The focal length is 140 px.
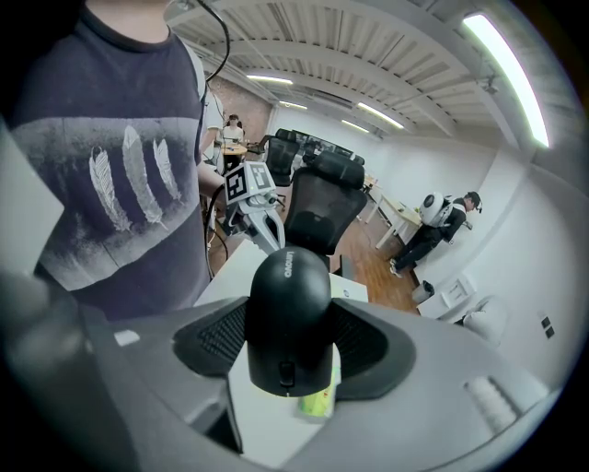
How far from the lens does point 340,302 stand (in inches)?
3.96

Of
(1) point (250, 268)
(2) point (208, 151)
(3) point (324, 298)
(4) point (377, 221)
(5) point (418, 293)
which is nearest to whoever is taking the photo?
(3) point (324, 298)

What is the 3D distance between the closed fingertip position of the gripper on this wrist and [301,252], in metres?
0.041

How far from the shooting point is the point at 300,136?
4.379 m

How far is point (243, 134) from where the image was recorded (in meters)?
2.501

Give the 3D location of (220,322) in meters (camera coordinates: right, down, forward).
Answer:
(-0.045, 0.054, 0.071)

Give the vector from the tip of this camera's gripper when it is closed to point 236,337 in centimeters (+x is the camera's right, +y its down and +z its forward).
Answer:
(-3.7, 2.6, -1.9)

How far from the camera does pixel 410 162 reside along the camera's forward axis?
2.531 meters

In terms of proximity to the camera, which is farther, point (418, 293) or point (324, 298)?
point (418, 293)

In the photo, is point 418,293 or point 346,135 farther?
point 346,135

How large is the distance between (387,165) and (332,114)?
2.519 metres

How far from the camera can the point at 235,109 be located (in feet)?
9.940

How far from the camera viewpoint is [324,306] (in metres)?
0.100

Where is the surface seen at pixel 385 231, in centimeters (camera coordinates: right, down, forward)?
(196.1, -3.3, 268.5)

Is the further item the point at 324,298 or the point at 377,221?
the point at 377,221

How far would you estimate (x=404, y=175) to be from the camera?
270.0 centimetres

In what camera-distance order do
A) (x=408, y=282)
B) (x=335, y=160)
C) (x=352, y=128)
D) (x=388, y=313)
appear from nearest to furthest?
1. (x=388, y=313)
2. (x=335, y=160)
3. (x=408, y=282)
4. (x=352, y=128)

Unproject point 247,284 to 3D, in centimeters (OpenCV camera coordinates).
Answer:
(-16.2, 17.7, 45.7)

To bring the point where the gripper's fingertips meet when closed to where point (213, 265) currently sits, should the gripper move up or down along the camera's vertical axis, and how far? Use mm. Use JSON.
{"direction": "down", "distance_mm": 281}

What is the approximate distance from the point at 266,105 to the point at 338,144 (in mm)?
2945

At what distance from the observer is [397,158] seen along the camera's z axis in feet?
9.970

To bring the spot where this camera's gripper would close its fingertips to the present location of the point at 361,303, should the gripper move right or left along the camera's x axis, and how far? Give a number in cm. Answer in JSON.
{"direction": "right", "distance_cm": 5.9}

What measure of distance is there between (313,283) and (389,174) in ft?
14.629

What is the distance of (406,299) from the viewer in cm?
147.8

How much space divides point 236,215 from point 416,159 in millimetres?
3936

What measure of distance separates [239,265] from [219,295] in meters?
0.138

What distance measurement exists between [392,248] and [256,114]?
547.1 cm
